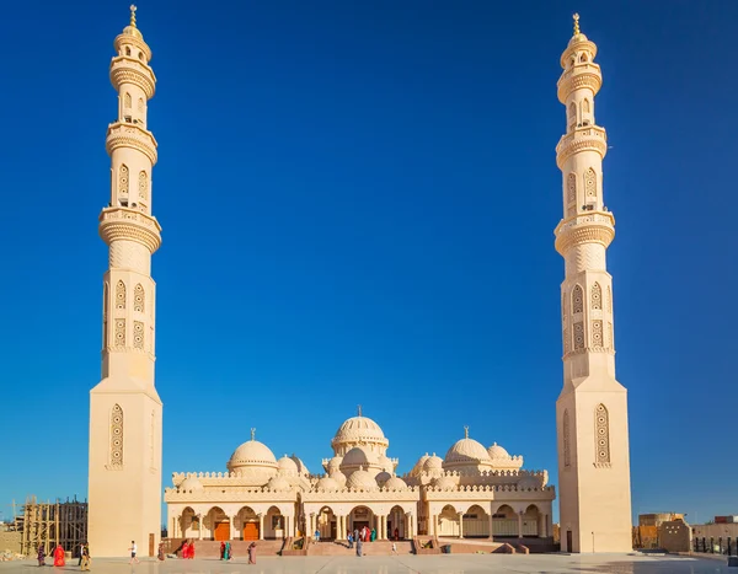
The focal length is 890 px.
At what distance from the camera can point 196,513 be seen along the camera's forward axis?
46500 millimetres

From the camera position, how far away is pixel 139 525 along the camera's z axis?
124ft

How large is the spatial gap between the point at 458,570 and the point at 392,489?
20288mm

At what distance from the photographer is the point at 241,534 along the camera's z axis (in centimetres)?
4794

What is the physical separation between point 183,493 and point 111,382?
983cm

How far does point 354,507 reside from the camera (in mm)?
47219

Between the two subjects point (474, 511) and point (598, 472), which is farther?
point (474, 511)

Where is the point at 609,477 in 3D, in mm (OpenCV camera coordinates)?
(10933, 8668, 40469)

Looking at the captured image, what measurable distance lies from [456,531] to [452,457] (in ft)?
21.2

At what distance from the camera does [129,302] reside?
40500 millimetres

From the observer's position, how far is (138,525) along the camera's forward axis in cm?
3778

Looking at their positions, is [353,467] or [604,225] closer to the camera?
[604,225]

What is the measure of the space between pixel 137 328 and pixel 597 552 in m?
22.9

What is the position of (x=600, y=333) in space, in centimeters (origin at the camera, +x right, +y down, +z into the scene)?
(1100, 222, 4222)

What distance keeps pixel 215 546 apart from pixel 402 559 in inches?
458

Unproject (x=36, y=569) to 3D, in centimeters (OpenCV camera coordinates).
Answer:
(-1130, 960, 3022)

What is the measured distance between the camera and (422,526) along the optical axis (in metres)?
49.2

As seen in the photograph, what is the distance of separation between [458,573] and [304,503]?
2184 cm

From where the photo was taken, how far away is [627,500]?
40.1 metres

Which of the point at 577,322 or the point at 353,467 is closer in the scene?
the point at 577,322

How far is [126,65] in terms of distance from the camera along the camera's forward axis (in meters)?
43.0
